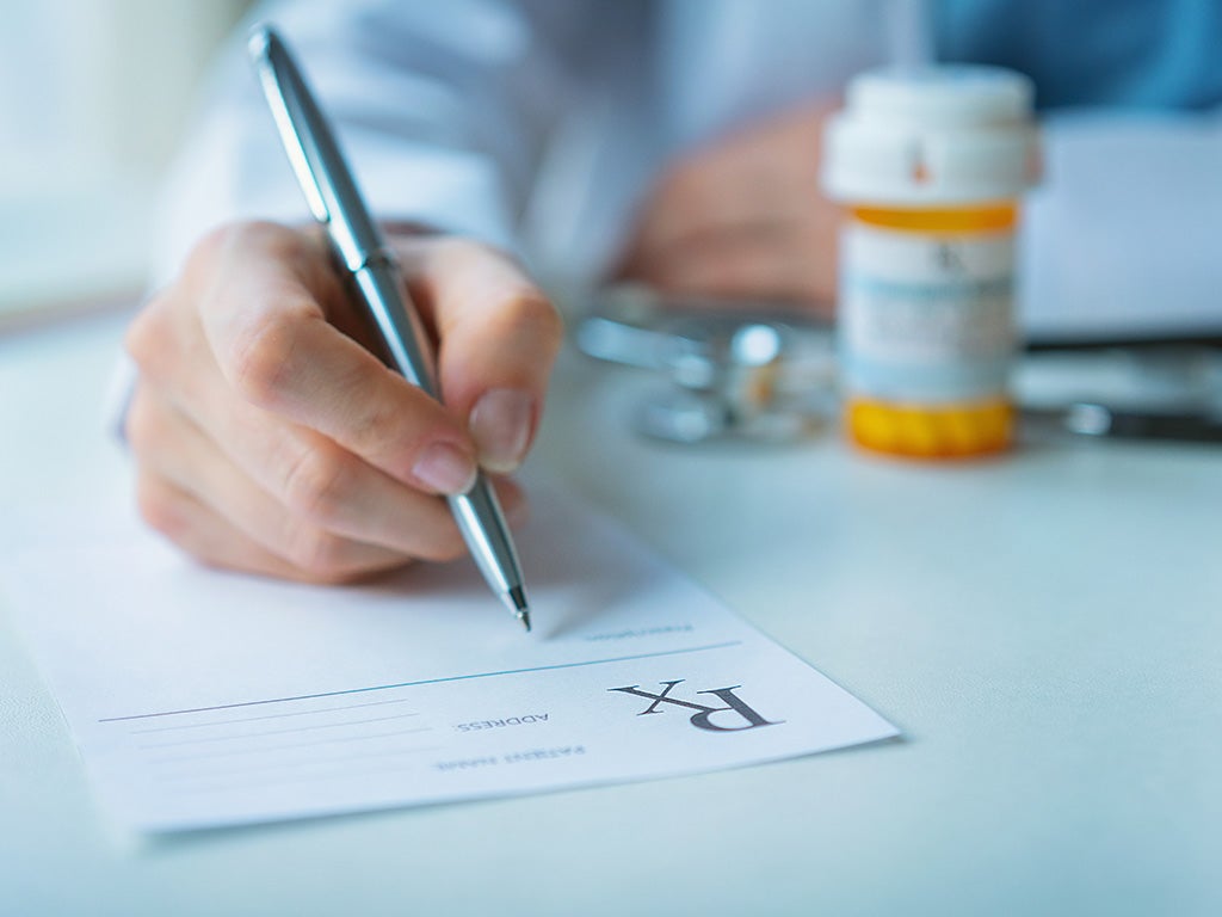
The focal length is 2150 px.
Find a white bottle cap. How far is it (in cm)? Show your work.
Location: (932, 137)
Edge pixels: (825, 149), (1032, 128)
Size in pixels = sqrt((1032 - 825)^2 + (149 - 128)^2) = 208 px
Real size ≈ 4.5 cm
Depth = focal length * real size / size in pixels = 2150 * 4.5 / 208 = 46.5 cm
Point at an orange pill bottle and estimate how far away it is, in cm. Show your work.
Location: (929, 253)
Edge pixels: (925, 455), (939, 66)
Size in pixels = sqrt((939 - 925)^2 + (455 - 66)^2) = 389 px
Real size ≈ 8.5 cm
Depth = focal length * real size / size in pixels = 2150 * 8.5 / 389 = 47.0 cm
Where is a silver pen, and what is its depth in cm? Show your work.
Location: (375, 284)
Edge pixels: (258, 30), (526, 626)
Size in pixels = sqrt((526 - 258)^2 + (626 - 30)^2) = 653 px
Real size ≈ 12.6 cm
Depth = focal length * real size / size in pixels = 2150 * 12.6 / 653 = 41.5 cm
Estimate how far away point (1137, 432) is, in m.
0.492
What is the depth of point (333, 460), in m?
0.392
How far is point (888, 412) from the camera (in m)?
0.483
